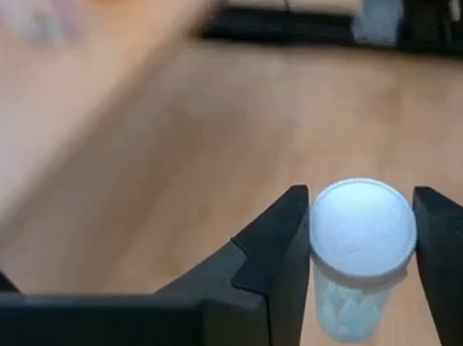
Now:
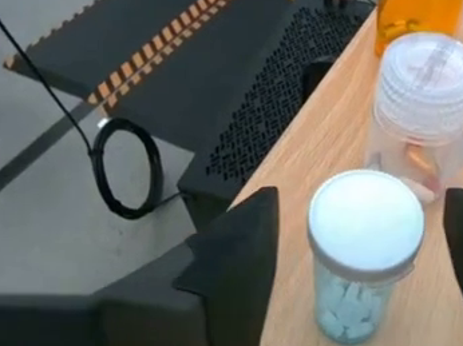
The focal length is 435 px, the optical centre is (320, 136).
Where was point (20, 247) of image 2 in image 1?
out of view
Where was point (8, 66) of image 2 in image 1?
out of view
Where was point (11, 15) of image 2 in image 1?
out of view
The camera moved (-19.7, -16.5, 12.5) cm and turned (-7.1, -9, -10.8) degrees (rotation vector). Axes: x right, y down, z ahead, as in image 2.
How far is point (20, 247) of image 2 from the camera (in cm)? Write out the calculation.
Match in image 1: out of view, so can't triangulate
Depth by eye ≈ 118.7 cm
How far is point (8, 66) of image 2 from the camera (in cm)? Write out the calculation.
Match in image 1: out of view, so can't triangulate
Depth by eye ≈ 169.3 cm
